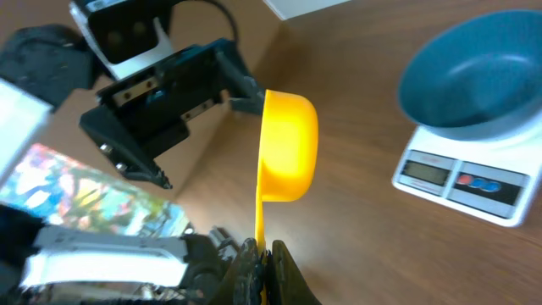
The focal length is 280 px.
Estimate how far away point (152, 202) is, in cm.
255.5
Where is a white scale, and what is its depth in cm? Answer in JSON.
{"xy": [477, 176], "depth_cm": 34.1}
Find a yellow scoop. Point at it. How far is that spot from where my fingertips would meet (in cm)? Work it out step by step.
Where the fingertips would meet: at (268, 253), depth: about 9.5 cm
Yellow scoop: at (289, 136), depth: about 13.2 cm
Forward = object depth - fingertip depth = 13.2 - 9.5 = 3.7 cm
Right of the fingertips: about 1.0 cm
Down from the fingertips: about -4.2 cm
Distance = sqrt(forward^2 + right^2 + down^2) = sqrt(3.7^2 + 1.0^2 + (-4.2)^2) = 5.7 cm
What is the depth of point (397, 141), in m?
0.467
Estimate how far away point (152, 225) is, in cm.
262.0
